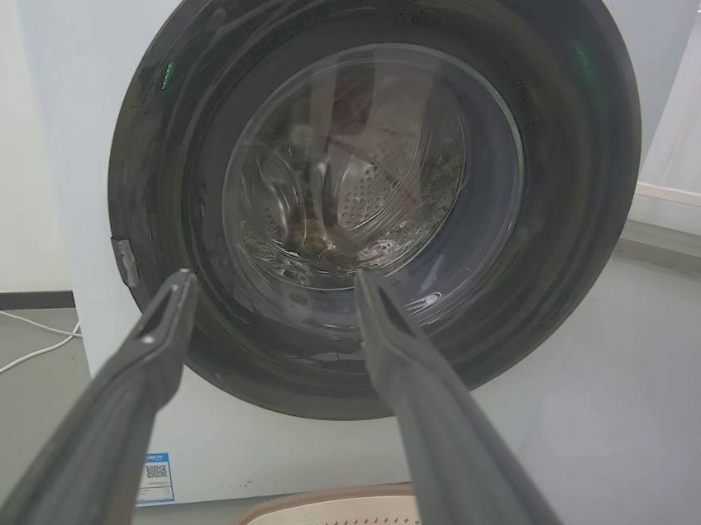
Which of the two, the spot at (314, 290) or the spot at (255, 155), is further from the camera? Use a full sentence. When the spot at (314, 290) and the spot at (255, 155) are compared by camera distance, the farther is the spot at (314, 290).
Tell me how far into the scene the spot at (261, 194) sits, measured from the camera. Use a full sentence. The distance between the lens and the spot at (261, 194) is 415 millimeters.
From the camera, how far is the spot at (10, 87)? Use a full sentence. In this image, the depth of the spot at (10, 87) is roughly 702 millimeters.
